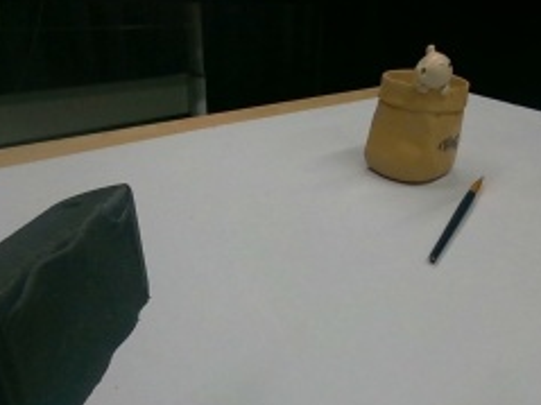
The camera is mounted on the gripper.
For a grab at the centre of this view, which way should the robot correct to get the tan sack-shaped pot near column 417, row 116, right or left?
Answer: Right.
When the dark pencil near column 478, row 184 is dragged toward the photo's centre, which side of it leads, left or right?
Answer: Left.
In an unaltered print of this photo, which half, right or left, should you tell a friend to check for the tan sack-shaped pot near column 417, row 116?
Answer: Right.
